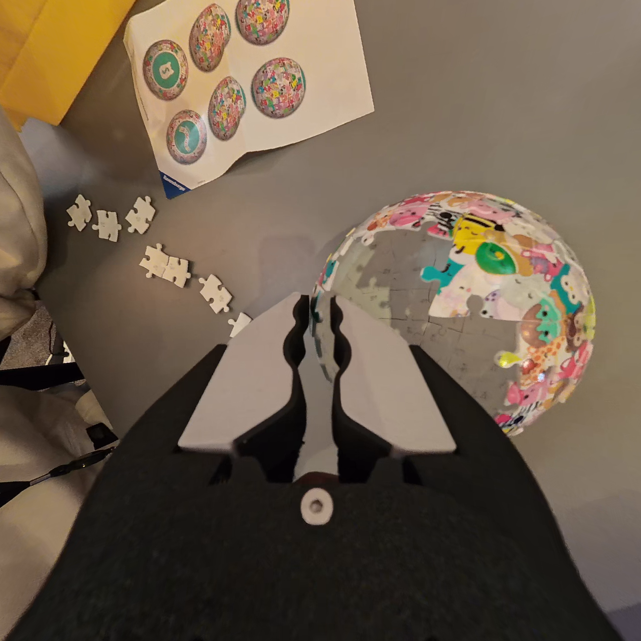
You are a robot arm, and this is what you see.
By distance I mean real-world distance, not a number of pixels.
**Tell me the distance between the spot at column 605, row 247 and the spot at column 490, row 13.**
about 173mm

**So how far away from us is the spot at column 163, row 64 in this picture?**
about 244mm

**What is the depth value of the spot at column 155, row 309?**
about 288mm

